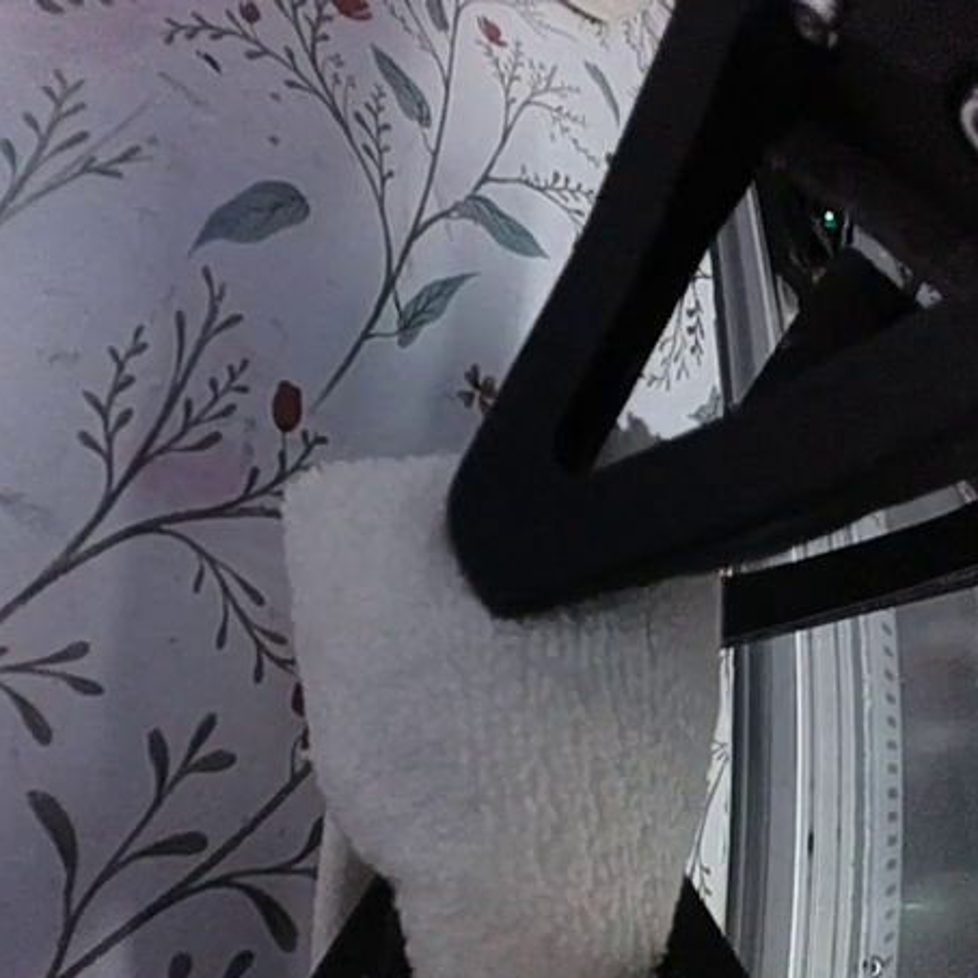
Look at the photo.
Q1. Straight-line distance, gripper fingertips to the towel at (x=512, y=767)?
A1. about 39 mm

